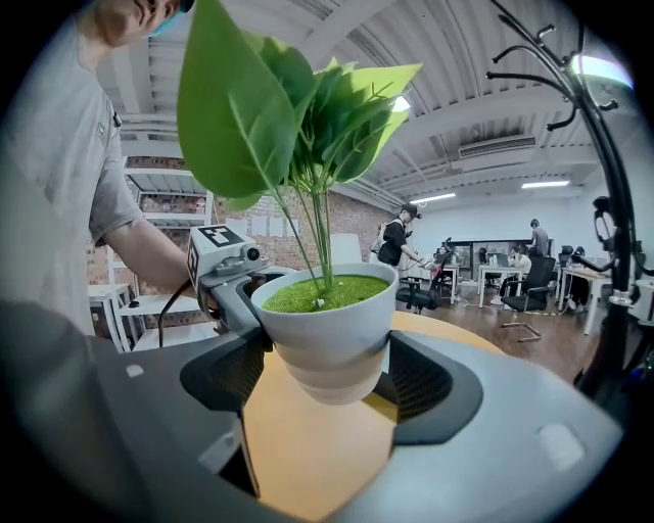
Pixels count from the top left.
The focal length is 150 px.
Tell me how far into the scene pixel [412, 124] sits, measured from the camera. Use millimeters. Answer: It's roughly 1662 mm from the lens.
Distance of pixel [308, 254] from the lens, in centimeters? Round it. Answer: I'd say 279 cm.
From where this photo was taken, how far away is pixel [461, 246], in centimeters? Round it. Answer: Pixel [461, 246] sits about 389 cm away.
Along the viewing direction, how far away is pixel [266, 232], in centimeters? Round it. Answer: I'd estimate 233 cm.
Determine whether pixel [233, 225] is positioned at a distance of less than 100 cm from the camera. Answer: nope
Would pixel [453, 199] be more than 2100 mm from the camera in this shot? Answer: yep
